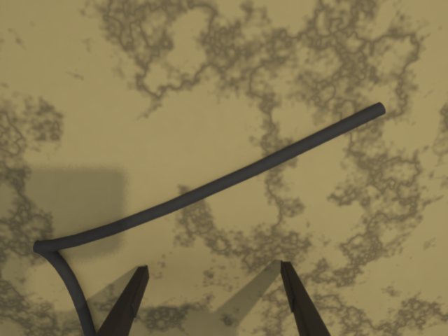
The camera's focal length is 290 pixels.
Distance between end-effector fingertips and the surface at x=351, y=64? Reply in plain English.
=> Straight-line range from the fingertips to the surface at x=351, y=64: 0.121 metres.
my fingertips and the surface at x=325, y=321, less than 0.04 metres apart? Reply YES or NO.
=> NO
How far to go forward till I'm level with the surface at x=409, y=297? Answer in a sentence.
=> Along the tool axis, the surface at x=409, y=297 sits beyond the tool tip by 0.007 metres.
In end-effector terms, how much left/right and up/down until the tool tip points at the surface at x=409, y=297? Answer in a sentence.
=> The sideways and vertical offset from the gripper's axis to the surface at x=409, y=297 is 0.116 metres to the right and 0.027 metres down.
